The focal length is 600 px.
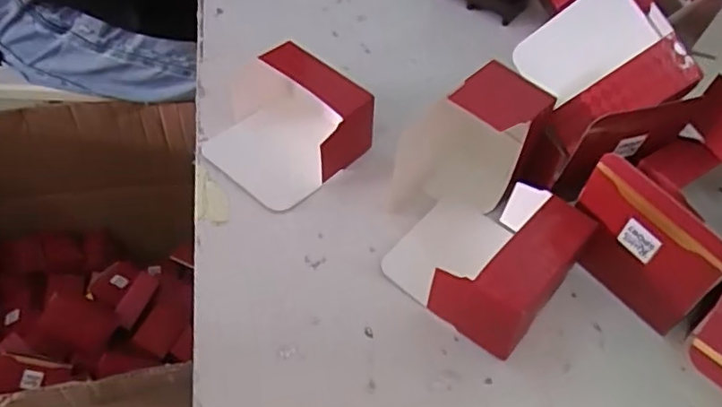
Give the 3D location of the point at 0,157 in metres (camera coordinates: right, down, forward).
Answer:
(-0.584, -0.075, 0.979)

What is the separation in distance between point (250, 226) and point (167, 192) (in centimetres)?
68.2

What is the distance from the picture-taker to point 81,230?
43.31 inches

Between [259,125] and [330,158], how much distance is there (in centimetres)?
8.1

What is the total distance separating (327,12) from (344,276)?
30.2 centimetres

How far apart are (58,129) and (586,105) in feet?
2.765

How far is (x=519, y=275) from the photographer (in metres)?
0.356

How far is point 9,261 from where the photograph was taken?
102.5cm

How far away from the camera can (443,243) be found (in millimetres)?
437

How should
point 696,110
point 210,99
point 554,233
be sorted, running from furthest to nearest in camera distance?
1. point 210,99
2. point 696,110
3. point 554,233

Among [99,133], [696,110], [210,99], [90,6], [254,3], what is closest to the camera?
[696,110]

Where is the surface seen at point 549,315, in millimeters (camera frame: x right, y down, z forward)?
(128, 76, 411)

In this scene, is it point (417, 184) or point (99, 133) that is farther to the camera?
point (99, 133)

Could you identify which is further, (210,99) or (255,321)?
(210,99)

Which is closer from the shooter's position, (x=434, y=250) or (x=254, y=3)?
(x=434, y=250)

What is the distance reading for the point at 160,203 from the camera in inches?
42.59

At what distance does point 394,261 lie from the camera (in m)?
0.421

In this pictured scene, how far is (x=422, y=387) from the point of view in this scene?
0.369m

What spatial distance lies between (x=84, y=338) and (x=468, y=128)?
68.3 cm

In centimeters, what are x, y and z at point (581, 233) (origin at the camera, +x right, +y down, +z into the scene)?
(14.0, 1.9, 38.3)

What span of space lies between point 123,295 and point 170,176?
214mm

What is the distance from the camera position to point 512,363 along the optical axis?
385mm

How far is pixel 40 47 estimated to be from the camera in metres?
0.902
